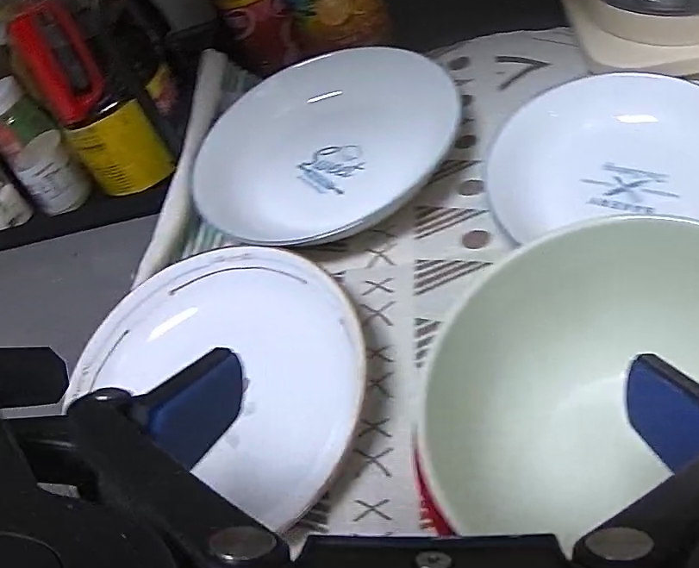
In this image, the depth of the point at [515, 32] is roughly 491 mm.
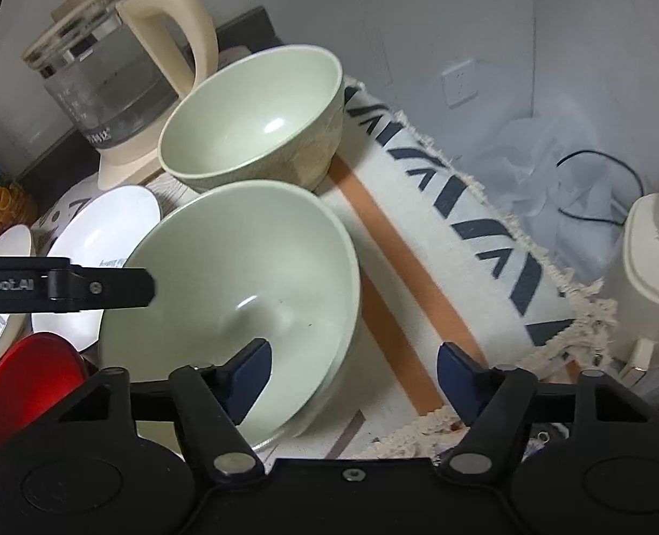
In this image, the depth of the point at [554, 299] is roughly 206 mm.
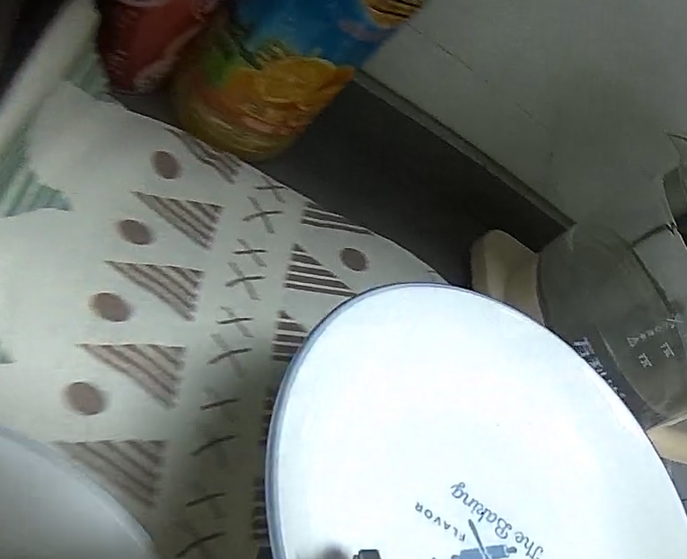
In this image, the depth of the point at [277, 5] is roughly 305 mm.
